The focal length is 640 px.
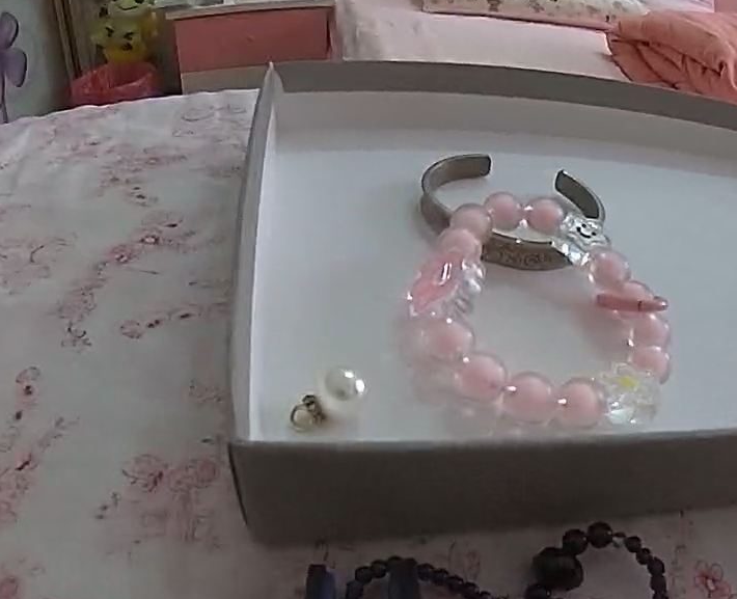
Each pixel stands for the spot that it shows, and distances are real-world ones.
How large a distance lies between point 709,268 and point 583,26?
1698 mm

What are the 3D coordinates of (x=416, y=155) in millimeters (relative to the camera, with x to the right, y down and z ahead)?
(20, -62, 268)

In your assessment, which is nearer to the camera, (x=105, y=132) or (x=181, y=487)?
(x=181, y=487)

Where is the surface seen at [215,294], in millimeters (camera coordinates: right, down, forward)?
(-48, -3, 197)

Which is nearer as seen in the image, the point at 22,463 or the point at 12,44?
the point at 22,463

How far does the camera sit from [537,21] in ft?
5.348

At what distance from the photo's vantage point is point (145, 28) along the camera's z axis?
5.828ft

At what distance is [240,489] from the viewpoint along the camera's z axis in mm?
116

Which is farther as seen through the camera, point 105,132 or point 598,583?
point 105,132

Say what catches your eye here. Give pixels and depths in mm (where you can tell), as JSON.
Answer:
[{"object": "bedside table", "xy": [250, 26], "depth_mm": 1720}, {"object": "pink bead bracelet", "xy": [530, 348]}, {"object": "metal cuff", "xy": [468, 182], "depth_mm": 253}, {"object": "black bead bracelet", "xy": [582, 597]}, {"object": "grey shallow tray", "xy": [624, 472], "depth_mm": 120}, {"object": "pearl earring", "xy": [333, 395], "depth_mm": 159}]

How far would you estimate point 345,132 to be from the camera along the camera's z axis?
0.277 metres

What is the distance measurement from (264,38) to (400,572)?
6.101ft

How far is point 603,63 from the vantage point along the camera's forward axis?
1391mm

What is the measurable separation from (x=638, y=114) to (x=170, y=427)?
0.859ft

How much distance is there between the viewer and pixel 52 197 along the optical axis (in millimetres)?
250

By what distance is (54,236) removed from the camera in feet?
0.743

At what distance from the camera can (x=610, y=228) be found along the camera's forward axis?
23.5 cm

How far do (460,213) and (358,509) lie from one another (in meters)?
0.109
